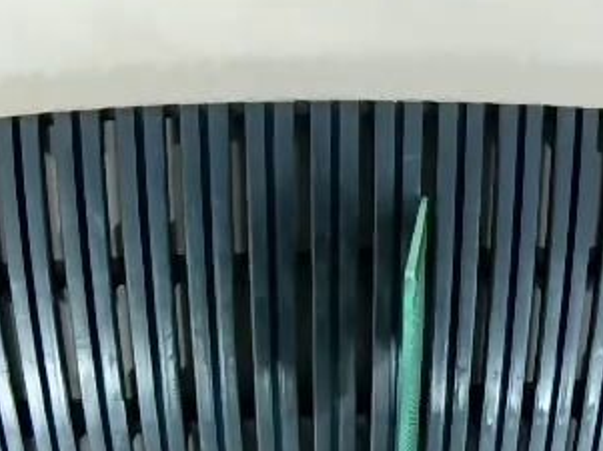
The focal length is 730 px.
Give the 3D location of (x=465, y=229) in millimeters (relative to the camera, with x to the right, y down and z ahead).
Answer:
(42, 1, 181)

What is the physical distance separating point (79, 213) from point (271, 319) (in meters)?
0.057

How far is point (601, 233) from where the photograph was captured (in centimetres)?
18.3

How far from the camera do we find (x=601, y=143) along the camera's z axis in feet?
0.593

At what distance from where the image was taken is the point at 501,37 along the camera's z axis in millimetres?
190

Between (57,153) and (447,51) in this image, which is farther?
(447,51)

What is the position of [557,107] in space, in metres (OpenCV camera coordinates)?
(0.066, -0.032, 0.178)

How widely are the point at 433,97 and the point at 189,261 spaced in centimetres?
7.9

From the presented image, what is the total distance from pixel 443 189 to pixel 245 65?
0.062 metres

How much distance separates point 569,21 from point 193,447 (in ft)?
0.531

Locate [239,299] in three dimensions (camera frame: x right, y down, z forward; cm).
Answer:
(-1.6, 1.9, 18.5)

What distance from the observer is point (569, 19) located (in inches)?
7.47

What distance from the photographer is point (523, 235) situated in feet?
0.594

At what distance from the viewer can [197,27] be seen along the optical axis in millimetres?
186

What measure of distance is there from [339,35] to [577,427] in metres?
0.132

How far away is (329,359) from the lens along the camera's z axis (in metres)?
0.186

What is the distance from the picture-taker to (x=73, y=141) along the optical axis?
0.169 m

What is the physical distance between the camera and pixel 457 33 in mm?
190

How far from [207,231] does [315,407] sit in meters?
0.056
